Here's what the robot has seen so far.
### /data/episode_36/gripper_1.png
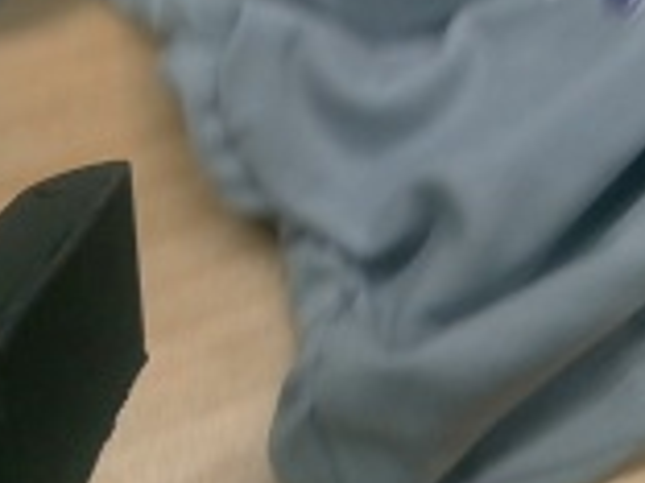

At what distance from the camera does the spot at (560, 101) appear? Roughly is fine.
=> 6 inches
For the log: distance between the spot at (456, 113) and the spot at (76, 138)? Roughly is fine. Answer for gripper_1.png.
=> 3 inches
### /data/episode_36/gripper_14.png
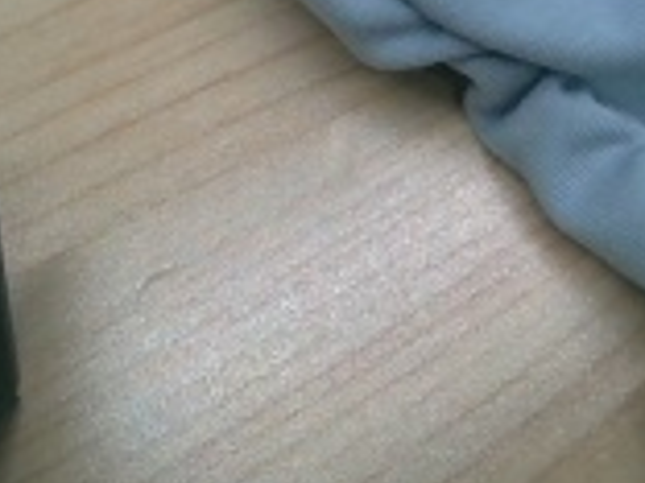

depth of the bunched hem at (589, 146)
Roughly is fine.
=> 4 inches
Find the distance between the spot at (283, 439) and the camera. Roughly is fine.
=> 4 inches
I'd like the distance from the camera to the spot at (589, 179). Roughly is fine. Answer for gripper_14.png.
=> 4 inches
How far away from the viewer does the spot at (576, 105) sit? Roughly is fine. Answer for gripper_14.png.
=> 4 inches
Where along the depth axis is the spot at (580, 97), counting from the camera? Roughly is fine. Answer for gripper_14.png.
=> 4 inches
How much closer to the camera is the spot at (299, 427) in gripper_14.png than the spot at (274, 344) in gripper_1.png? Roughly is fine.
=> 2 inches
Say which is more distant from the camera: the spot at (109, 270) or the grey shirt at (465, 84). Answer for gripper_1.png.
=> The grey shirt at (465, 84)
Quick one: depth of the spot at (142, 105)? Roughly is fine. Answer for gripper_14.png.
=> 4 inches
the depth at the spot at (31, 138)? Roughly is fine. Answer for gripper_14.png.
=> 4 inches
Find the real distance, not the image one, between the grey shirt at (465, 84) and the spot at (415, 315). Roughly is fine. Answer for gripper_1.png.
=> 2 inches
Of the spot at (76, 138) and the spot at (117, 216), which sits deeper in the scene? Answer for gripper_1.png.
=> The spot at (76, 138)
